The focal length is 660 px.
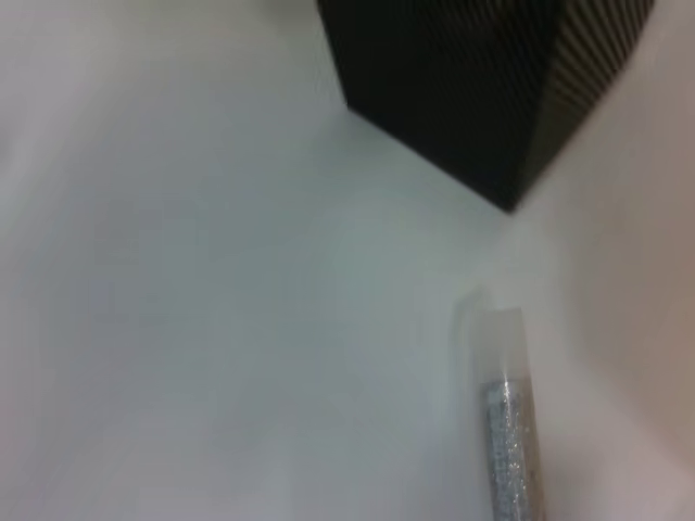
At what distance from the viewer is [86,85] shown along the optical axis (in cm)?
25.4

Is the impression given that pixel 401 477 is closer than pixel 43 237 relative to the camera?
Yes

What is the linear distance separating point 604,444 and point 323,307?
95 mm

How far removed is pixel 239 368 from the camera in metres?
0.217

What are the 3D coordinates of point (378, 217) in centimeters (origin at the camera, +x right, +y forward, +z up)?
(0.8, 22.4, 1.5)

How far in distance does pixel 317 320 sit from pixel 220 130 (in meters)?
0.080

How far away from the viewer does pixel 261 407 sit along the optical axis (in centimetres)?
21.2

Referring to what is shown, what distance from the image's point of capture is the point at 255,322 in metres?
0.220

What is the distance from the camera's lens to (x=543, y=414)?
200 mm

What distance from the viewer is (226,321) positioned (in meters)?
0.221

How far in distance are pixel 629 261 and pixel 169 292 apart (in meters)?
0.152

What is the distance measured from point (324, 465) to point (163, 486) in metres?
0.052

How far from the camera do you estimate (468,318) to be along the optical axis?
211 mm

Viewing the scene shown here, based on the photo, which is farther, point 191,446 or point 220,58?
point 220,58

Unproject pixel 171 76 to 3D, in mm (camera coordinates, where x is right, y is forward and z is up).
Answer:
(-69, 250, 70)

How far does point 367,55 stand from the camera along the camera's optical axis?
0.621ft

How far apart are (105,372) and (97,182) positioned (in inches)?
2.75

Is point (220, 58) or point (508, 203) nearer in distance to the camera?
point (508, 203)

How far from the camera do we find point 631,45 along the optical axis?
218 millimetres

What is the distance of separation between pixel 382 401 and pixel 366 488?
1.05 inches

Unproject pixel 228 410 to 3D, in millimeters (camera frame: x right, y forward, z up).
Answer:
(-41, 213, -48)
